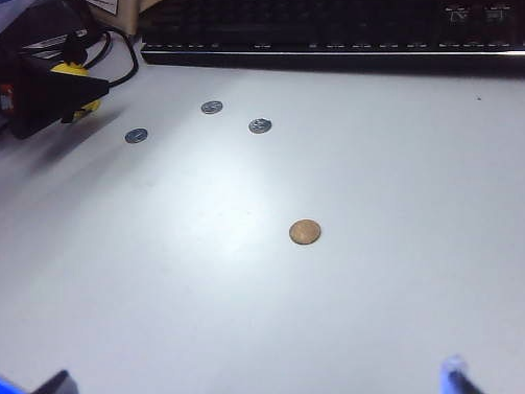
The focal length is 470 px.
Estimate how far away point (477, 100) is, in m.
0.379
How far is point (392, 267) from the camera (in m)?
0.276
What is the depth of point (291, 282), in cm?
27.6
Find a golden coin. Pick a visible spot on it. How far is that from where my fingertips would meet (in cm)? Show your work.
Where the fingertips would meet: pixel (259, 376), depth ≈ 9.6 cm
Golden coin: pixel (305, 232), depth ≈ 30.2 cm
Ahead = object depth − fingertip depth = 30.2 − 9.6 = 20.6 cm
Right of the fingertips ≈ 1.0 cm
Down from the fingertips ≈ -1.1 cm
Total distance = √(ahead² + right² + down²) = √(20.6² + 1.0² + (-1.1)²) = 20.7 cm
